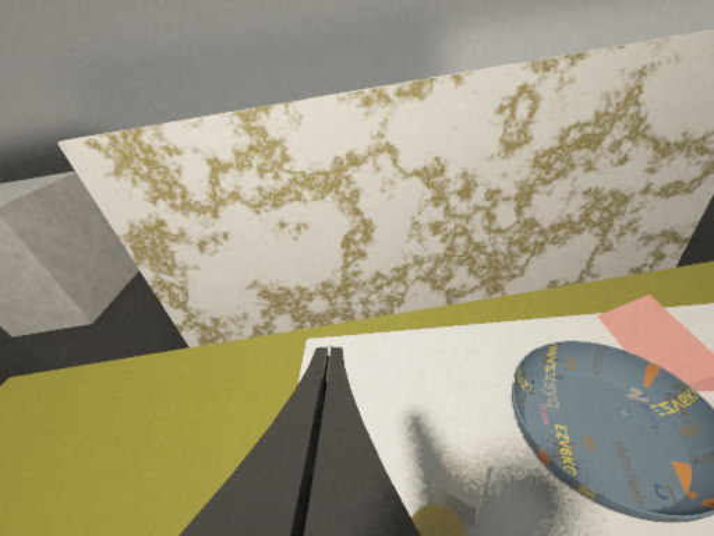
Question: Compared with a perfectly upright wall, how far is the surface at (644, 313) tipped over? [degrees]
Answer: 58

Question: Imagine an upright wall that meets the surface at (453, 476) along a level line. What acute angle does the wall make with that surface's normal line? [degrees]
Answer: 0

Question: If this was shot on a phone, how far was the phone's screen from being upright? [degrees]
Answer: 34

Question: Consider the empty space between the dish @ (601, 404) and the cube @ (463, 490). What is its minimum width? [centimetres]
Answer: 4

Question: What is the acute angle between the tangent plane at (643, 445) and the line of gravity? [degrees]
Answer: 90

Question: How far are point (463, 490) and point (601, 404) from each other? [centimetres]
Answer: 16

